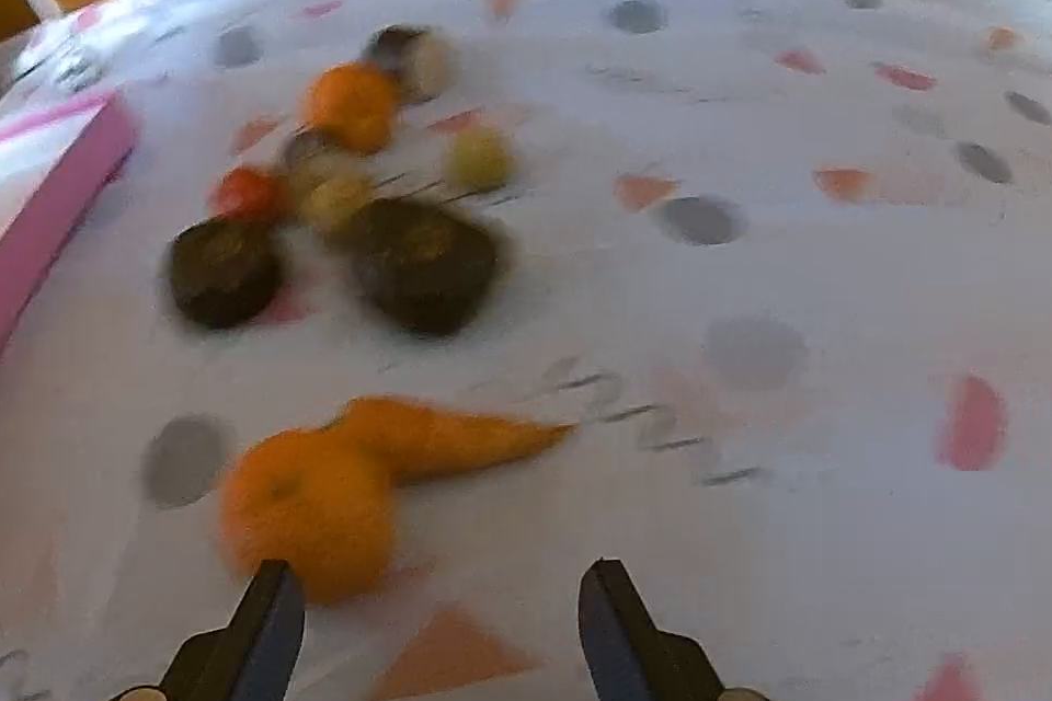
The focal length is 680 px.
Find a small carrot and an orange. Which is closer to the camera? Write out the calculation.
Small carrot: at (413, 438), depth ≈ 16.1 cm
Orange: at (304, 497), depth ≈ 13.4 cm
Compare the depths: 13.4 < 16.1
Closer to the camera: orange
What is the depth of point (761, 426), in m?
0.164
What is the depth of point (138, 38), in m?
0.452
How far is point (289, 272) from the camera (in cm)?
23.2
